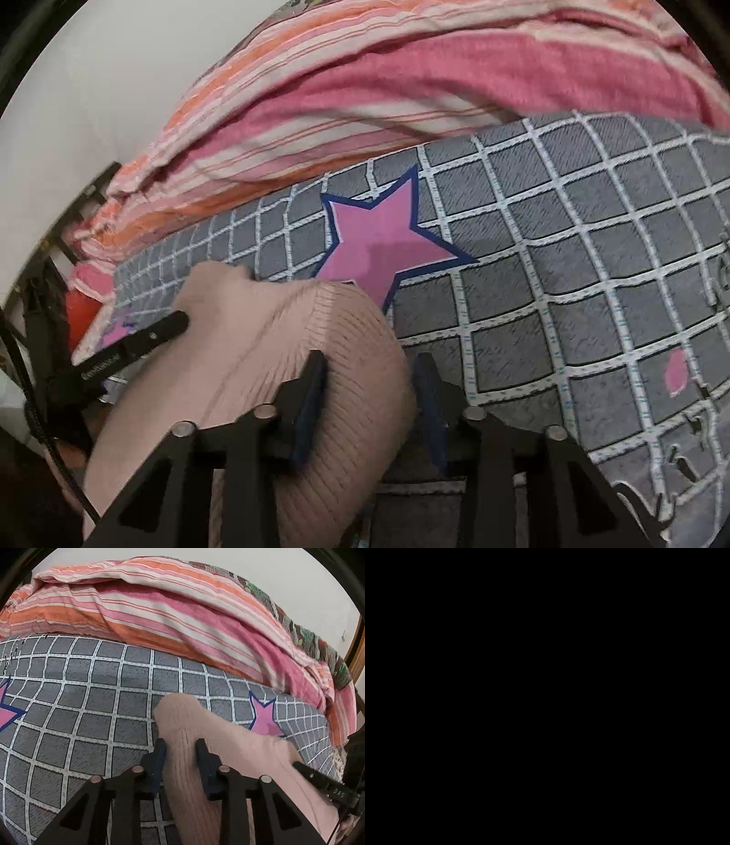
Comparing pixel (271, 692) with the pale pink ribbed knit garment at pixel (239, 753), the object at greater depth is pixel (271, 692).
Judging by eye, pixel (165, 625) is 19.4 cm from the camera.
The distance between the camera and the grey checked bedsheet at pixel (79, 708) comes out to 13.7 cm.
